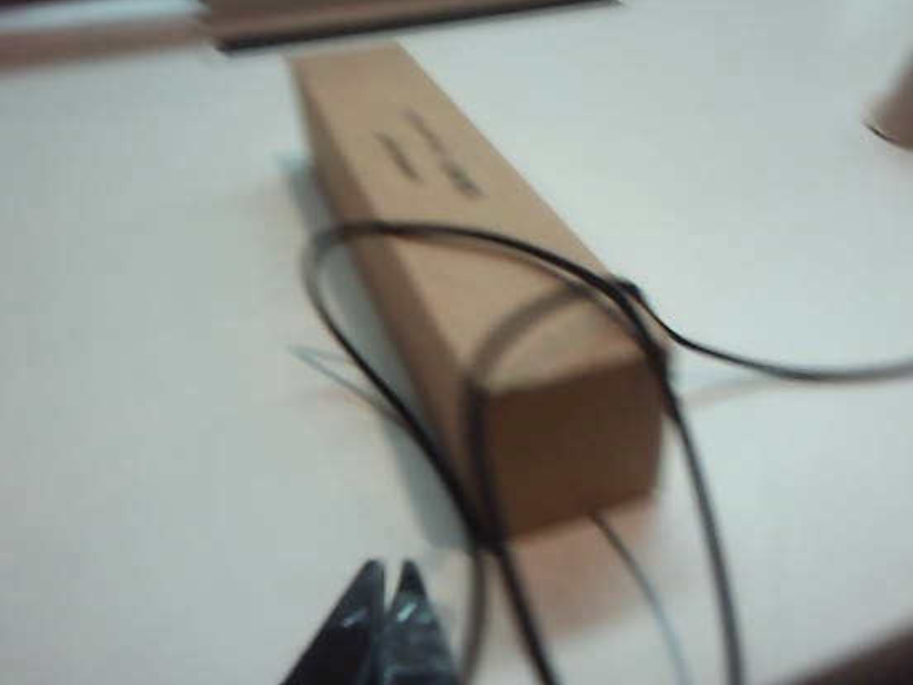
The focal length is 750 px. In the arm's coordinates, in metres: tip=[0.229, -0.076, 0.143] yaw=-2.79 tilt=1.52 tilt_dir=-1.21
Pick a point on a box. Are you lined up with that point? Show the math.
Box: pixel (450, 306)
Where the gripper would land if lowered vertically: below the image
Gap right in the image ≈ 0.000 m
Gap up in the image ≈ 0.144 m
Image right, in the arm's axes = (cos(yaw), sin(yaw)) = (cos(-2.79), sin(-2.79)) = (-0.939, -0.344)
Image up, in the arm's axes = (-sin(yaw), cos(yaw)) = (0.344, -0.939)
Move = gap right × image right + gap up × image up = 0.000 × (-0.939, -0.344) + 0.144 × (0.344, -0.939) = (0.050, -0.135) m
Goal = tip + move = (0.229, -0.076) + (0.050, -0.135) = (0.279, -0.211) m
Distance to move = √(0.050² + (-0.135)²) = 0.144 m
Lined up (within 0.02 m)? 0.144 ≥ 0.02, so no
